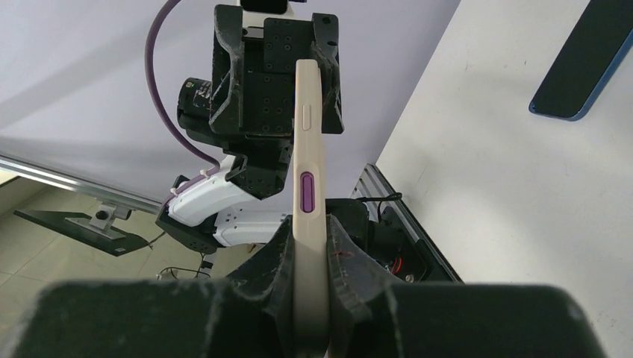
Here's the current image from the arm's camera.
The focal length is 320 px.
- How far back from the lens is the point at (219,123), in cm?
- Roughly 24.2 cm.
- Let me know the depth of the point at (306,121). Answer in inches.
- Roughly 5.5 in.
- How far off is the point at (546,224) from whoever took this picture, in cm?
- Roughly 32.2 cm.
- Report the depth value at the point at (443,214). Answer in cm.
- Roughly 47.9 cm.
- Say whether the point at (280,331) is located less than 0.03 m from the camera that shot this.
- Nope.
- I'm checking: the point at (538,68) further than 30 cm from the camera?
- Yep.
